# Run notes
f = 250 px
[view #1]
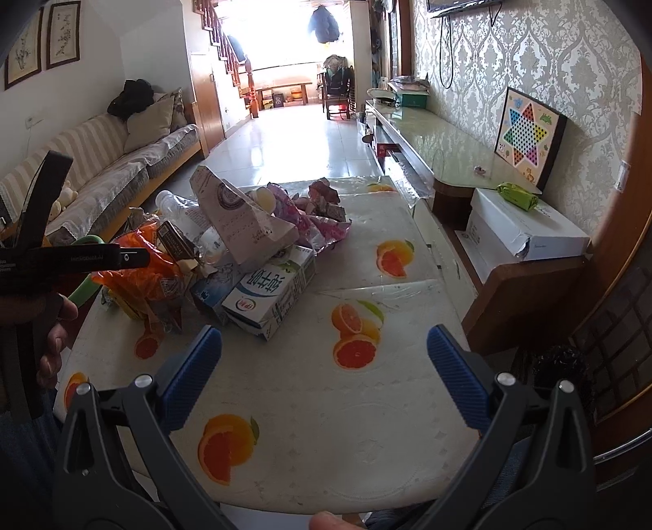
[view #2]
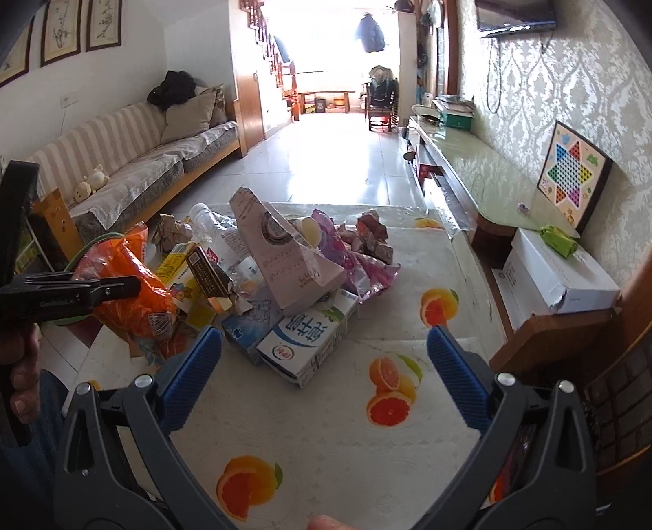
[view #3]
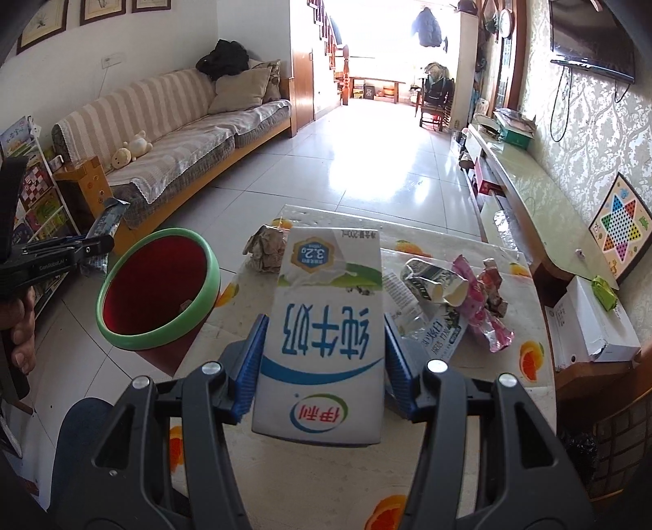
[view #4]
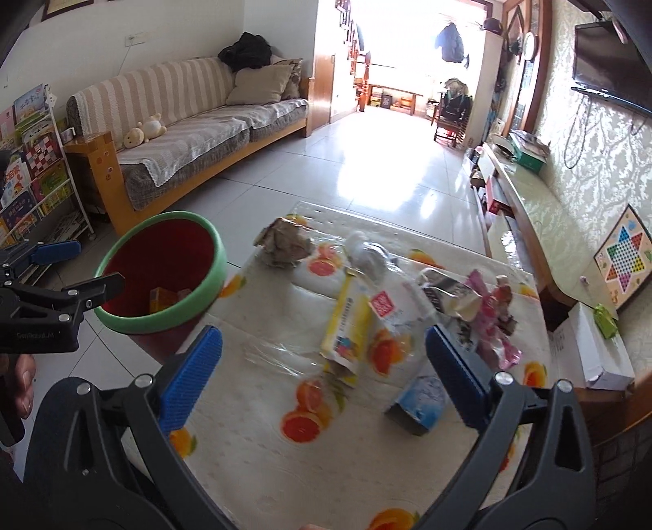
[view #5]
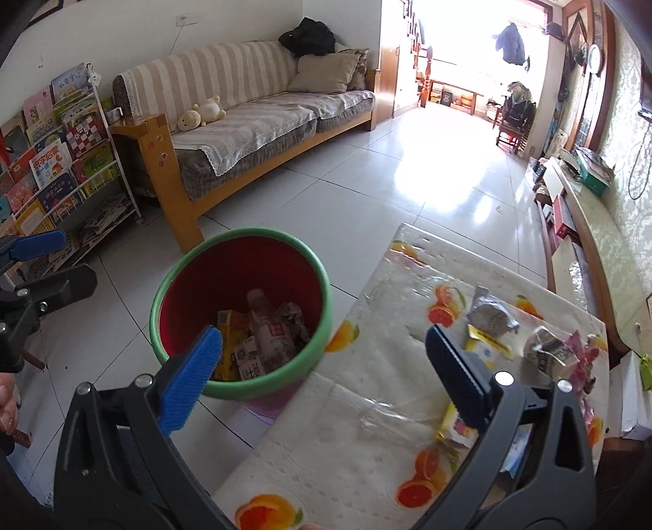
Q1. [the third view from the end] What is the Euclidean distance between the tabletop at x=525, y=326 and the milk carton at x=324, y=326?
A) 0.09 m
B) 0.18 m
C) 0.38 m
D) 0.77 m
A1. C) 0.38 m

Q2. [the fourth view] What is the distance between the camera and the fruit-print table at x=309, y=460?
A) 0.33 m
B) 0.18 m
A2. B) 0.18 m

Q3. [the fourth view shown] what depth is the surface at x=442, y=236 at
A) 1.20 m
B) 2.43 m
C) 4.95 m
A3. A) 1.20 m

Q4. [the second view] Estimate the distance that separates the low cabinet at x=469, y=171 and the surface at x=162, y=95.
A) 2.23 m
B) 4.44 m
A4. A) 2.23 m

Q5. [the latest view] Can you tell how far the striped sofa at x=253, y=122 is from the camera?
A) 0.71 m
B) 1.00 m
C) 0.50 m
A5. B) 1.00 m

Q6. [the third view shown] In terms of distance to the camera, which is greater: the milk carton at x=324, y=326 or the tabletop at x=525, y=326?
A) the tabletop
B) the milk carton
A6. A) the tabletop

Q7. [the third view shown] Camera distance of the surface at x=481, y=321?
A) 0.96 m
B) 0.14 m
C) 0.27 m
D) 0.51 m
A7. C) 0.27 m

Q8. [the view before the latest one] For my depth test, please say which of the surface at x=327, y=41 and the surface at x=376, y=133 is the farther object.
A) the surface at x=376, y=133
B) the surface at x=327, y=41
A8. A) the surface at x=376, y=133

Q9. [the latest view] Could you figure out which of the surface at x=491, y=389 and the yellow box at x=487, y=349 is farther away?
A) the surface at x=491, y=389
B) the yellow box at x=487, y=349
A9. B) the yellow box at x=487, y=349

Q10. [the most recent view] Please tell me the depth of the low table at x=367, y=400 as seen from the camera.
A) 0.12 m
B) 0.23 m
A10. B) 0.23 m

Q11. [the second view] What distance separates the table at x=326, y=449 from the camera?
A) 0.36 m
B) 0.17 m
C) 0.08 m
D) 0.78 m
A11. B) 0.17 m

